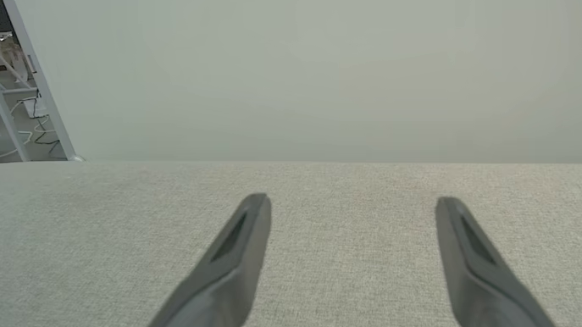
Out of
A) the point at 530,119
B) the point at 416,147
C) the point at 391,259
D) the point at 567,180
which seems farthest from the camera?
the point at 416,147

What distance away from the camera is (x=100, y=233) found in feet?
1.302

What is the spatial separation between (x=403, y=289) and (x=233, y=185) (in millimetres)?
231

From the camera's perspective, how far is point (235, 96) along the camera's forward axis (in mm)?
734

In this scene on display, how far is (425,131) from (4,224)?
55.2 centimetres

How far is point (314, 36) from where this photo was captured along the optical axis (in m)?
0.639

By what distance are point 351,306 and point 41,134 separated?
2.053 m

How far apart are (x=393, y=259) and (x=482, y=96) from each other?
0.394m

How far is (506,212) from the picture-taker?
0.350m

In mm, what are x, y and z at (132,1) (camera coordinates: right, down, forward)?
(-258, -266, 713)

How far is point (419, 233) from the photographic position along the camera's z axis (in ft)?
1.100

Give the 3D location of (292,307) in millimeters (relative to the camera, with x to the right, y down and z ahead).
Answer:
(1, 98, 282)

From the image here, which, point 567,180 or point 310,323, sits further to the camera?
point 567,180

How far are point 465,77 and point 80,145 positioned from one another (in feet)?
2.523

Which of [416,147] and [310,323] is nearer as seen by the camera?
[310,323]

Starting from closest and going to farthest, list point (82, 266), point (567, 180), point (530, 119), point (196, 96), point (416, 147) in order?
point (82, 266) → point (567, 180) → point (530, 119) → point (416, 147) → point (196, 96)

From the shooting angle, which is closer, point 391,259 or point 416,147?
point 391,259

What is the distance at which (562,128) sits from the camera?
1.906ft

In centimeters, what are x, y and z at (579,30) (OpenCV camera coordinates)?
(38.7, -18.0, 51.9)

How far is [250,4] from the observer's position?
649 millimetres

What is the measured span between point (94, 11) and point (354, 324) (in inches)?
27.96

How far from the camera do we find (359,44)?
621 millimetres

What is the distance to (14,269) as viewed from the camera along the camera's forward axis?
0.366m
